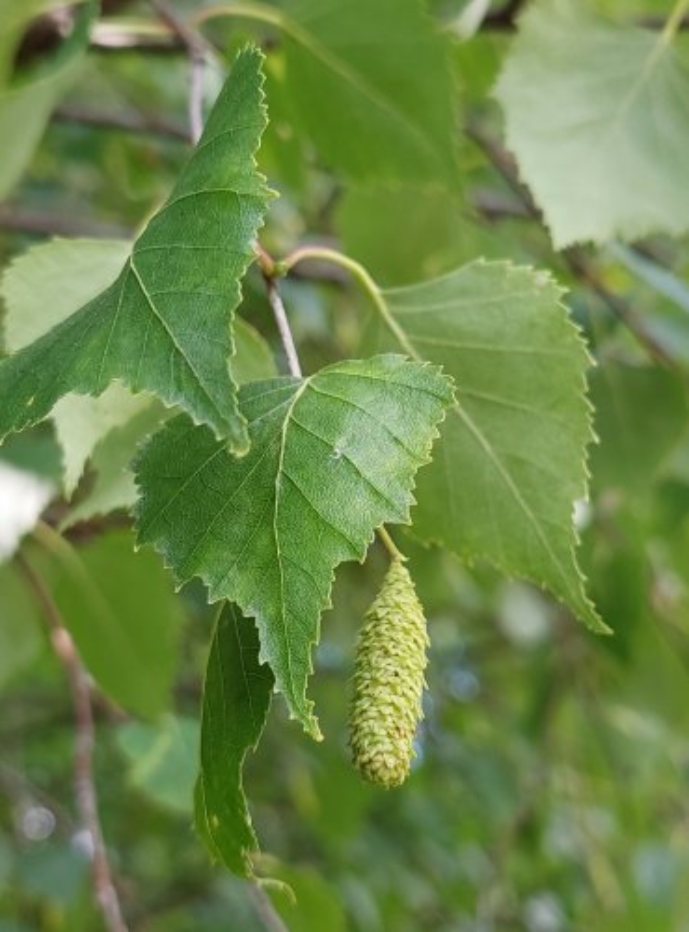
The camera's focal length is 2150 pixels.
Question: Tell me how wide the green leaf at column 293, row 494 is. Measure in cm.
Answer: Approximately 3 cm

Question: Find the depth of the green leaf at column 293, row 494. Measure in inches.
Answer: Approximately 9 in

